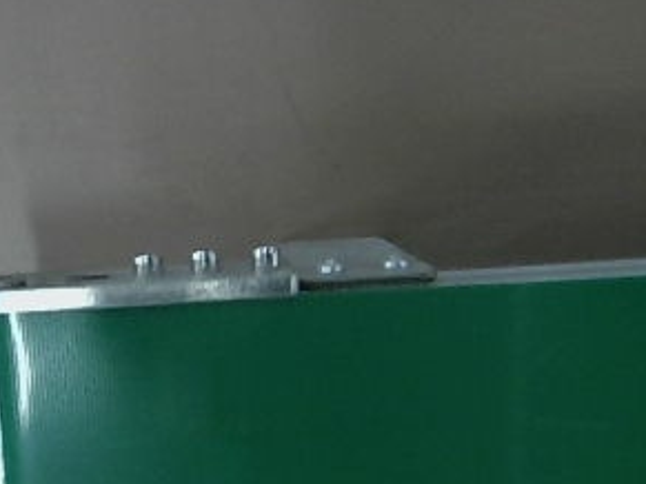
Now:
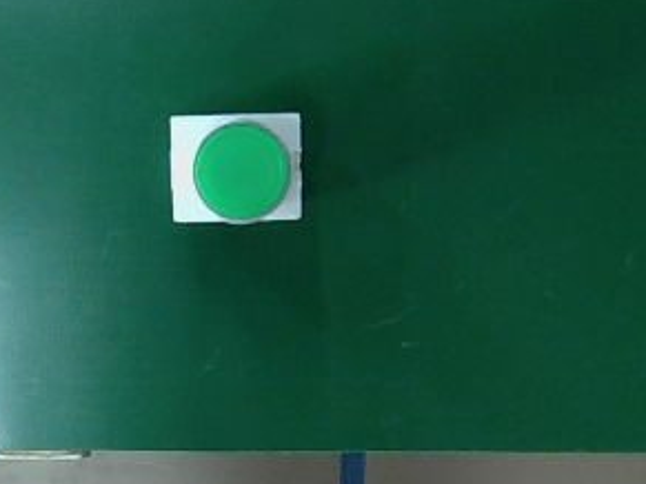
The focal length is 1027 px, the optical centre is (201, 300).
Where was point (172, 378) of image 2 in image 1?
out of view
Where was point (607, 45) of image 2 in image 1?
out of view
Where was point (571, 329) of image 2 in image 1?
out of view
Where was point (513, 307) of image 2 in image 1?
out of view
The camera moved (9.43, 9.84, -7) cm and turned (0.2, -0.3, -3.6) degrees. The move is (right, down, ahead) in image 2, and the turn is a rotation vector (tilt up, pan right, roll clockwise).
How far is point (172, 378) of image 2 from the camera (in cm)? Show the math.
Match in image 1: out of view, so can't triangulate
Depth by eye ≈ 33.8 cm
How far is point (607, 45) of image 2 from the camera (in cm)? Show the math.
Match in image 1: out of view, so can't triangulate
Depth by eye ≈ 32.5 cm
